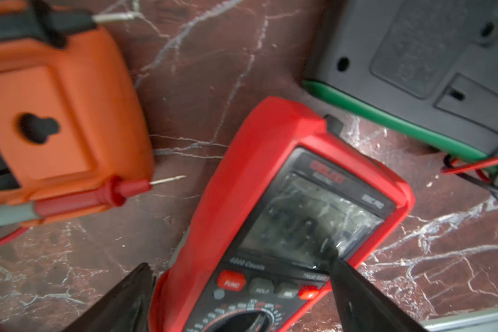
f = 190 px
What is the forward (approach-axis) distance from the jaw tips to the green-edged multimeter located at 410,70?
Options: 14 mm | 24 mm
24 mm
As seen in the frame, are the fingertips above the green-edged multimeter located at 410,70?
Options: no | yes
no
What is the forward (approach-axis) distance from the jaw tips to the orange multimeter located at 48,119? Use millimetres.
11 mm
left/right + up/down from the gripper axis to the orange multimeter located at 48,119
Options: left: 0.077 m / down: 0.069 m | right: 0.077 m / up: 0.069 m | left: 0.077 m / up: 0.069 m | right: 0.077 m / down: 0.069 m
left: 0.077 m / up: 0.069 m
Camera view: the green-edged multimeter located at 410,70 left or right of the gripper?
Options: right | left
right
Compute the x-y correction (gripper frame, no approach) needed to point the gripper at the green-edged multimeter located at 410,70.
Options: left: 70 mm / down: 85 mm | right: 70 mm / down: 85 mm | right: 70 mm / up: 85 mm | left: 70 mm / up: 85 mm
right: 70 mm / up: 85 mm
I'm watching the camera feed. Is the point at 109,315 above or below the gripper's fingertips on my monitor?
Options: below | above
below
